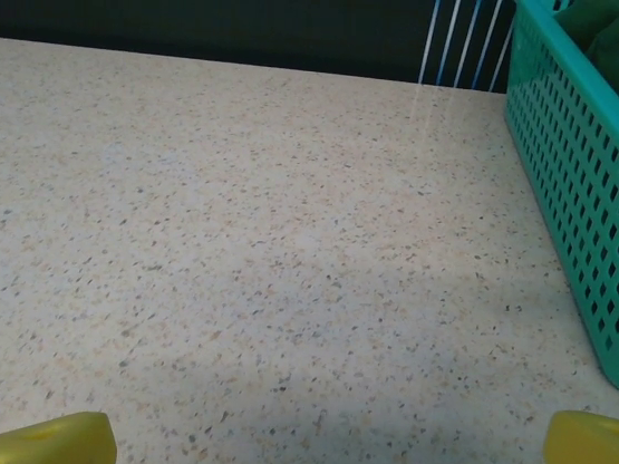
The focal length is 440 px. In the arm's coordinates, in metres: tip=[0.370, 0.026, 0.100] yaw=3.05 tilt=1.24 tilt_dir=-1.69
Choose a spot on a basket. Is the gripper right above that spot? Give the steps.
Basket: at (588, 223)
Spot straight below the gripper: below the picture
Gap right in the picture ≈ 0.138 m
Gap up in the picture ≈ 0.131 m
Picture right, in the arm's axes = (cos(yaw), sin(yaw)) = (cos(3.05), sin(3.05)) = (-0.996, 0.091)
Picture up, in the arm's axes = (-sin(yaw), cos(yaw)) = (-0.091, -0.996)
Move = gap right * picture right + gap up * picture up = 0.138 * (-0.996, 0.091) + 0.131 * (-0.091, -0.996) = (-0.149, -0.118) m
Target = tip + move = (0.370, 0.026) + (-0.149, -0.118) = (0.221, -0.092) m
Distance to move = sqrt((-0.149)^2 + (-0.118)^2) = 0.190 m
Lined up (within 0.02 m)? 0.190 >= 0.02, so no
